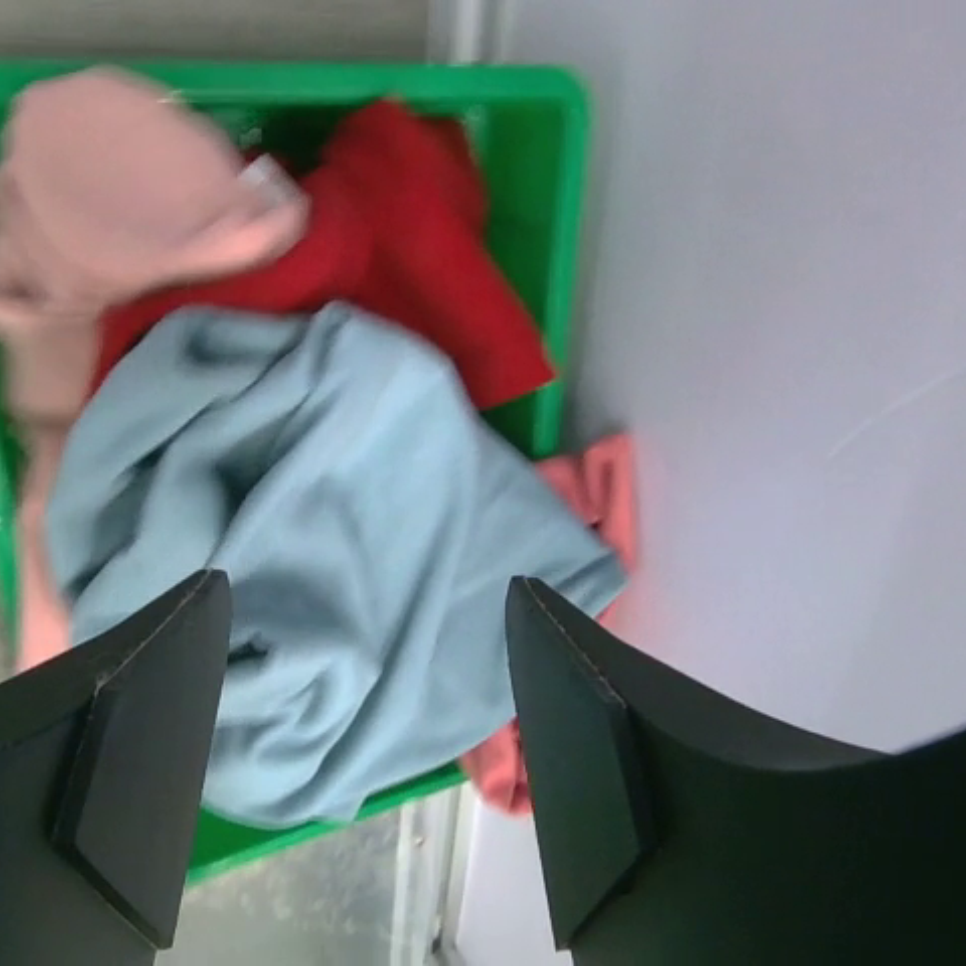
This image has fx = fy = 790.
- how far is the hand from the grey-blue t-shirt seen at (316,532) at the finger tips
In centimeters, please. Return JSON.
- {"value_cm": 13}
